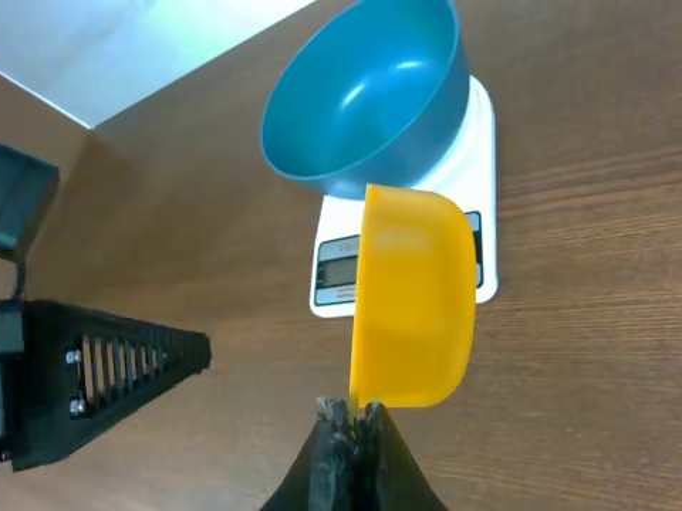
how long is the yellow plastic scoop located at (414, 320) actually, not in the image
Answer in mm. 51 mm
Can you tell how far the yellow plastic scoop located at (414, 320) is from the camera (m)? 0.102 m
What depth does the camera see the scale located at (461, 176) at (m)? 0.337 m
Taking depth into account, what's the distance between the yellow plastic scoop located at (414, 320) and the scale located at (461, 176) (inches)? 10.0 in
